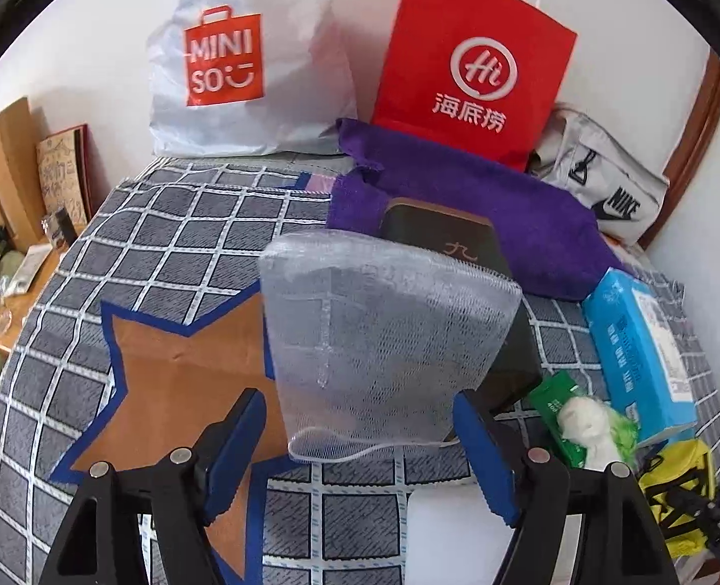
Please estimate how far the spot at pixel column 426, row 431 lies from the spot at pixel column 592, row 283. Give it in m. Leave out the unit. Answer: 0.232
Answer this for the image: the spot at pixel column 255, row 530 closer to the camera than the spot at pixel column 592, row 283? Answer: yes
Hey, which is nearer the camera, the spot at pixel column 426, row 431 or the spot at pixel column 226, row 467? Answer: spot at pixel column 226, row 467
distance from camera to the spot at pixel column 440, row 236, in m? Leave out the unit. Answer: 0.169
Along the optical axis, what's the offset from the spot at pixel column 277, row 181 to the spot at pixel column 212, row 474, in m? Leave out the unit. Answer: -0.224
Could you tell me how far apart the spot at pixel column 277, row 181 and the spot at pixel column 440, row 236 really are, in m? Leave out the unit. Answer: 0.189
